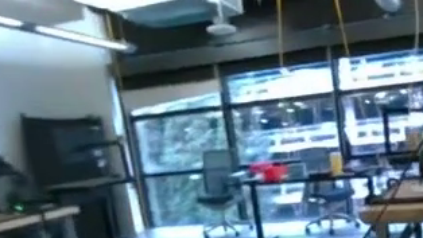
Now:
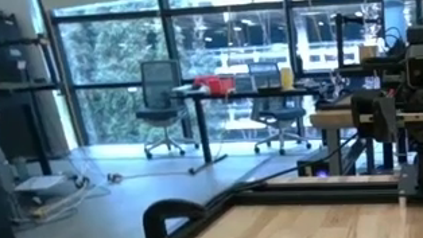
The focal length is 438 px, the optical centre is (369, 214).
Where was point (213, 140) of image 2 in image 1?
[266, 218]
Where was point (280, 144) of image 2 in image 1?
[330, 223]
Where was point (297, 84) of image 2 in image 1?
[345, 168]
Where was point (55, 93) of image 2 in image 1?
[128, 185]
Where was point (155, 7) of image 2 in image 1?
[218, 103]
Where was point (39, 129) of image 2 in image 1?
[111, 218]
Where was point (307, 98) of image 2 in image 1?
[356, 181]
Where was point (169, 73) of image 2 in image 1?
[227, 160]
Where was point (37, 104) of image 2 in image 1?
[112, 196]
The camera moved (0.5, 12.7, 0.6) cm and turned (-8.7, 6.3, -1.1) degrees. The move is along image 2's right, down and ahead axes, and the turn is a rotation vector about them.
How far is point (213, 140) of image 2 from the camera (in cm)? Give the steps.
Match in image 1: (266, 218)
Lens distortion: small
Without the rotation = (266, 218) rotated by (8.7, -6.3, 1.1) degrees = (213, 147)
Shift in y = 147 - 140 = 7 px, too small to triangulate
Estimated depth ≈ 460.0 cm
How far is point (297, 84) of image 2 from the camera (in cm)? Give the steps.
Match in image 1: (345, 168)
Lens distortion: small
Without the rotation = (345, 168) rotated by (8.7, -6.3, 1.1) degrees = (296, 97)
Shift in y = 97 - 84 = 13 px
Pixels from centre = 97 - 214 = -117 px
Depth = (focal length × move down - pixels from centre × move ahead) / shift = (438 × 12.7 - (-117) × 0.6) / 13 = (5562.6 - (-70.2)) / 13 = 5632.8 / 13 = 433.3 cm
